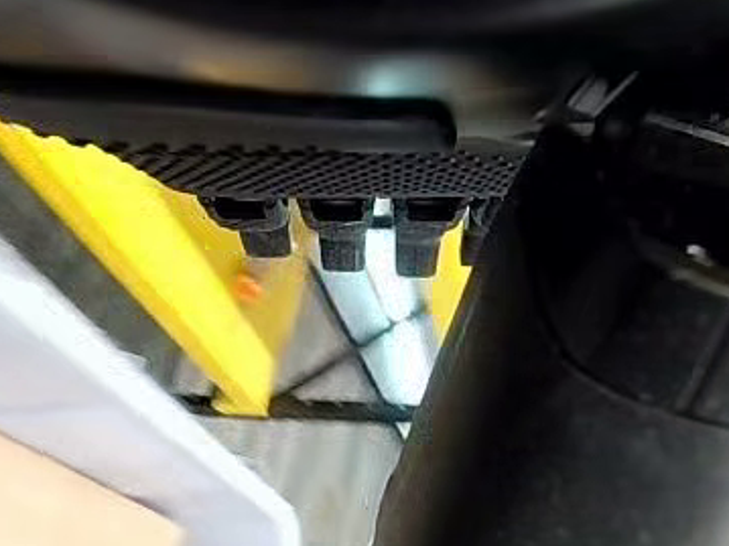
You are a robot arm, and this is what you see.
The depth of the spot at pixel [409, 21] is 0.06 m.
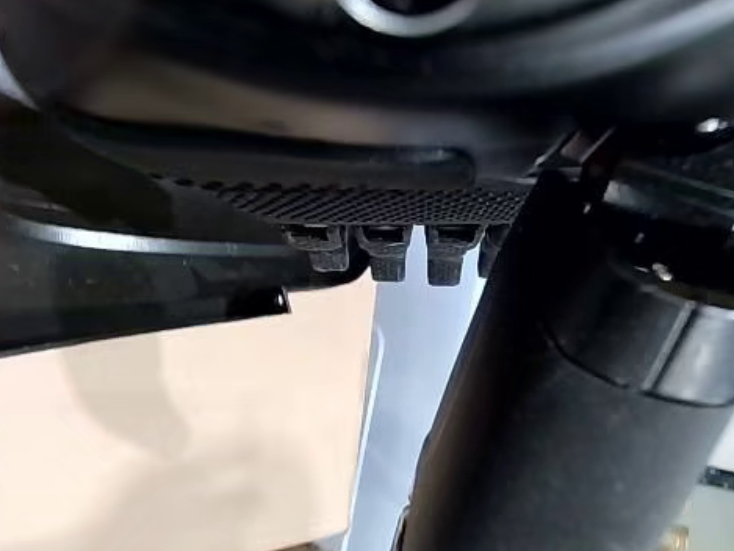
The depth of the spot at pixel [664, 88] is 0.05 m.
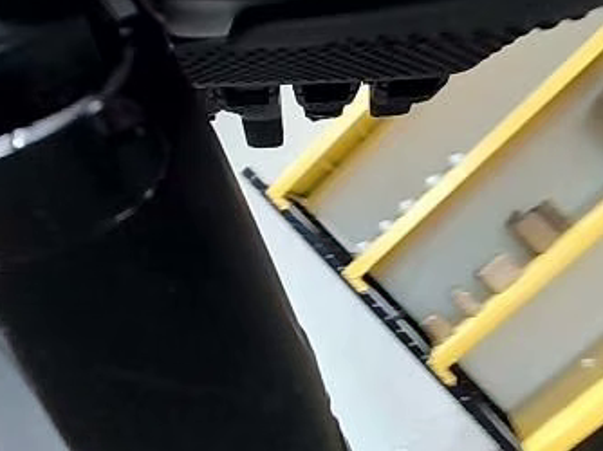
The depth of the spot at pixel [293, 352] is 0.08 m.
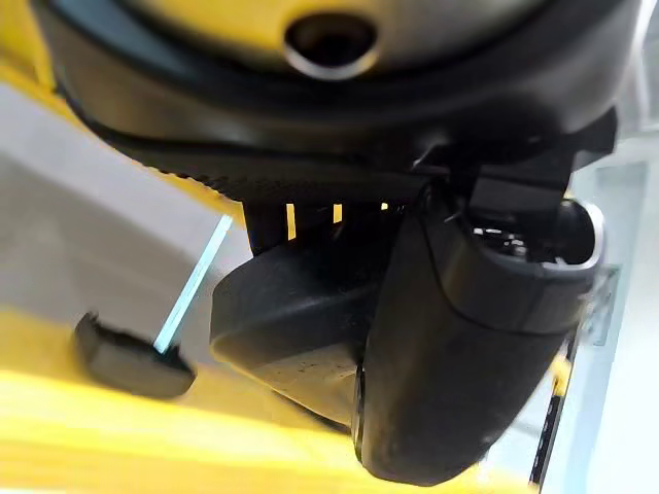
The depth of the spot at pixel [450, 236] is 0.07 m.
